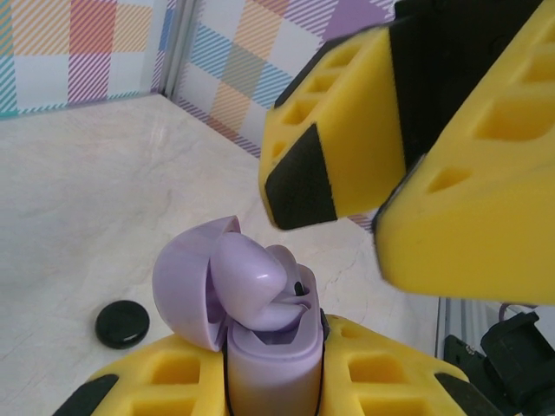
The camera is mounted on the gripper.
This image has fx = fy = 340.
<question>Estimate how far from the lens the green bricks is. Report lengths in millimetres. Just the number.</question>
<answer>Not in frame.</answer>
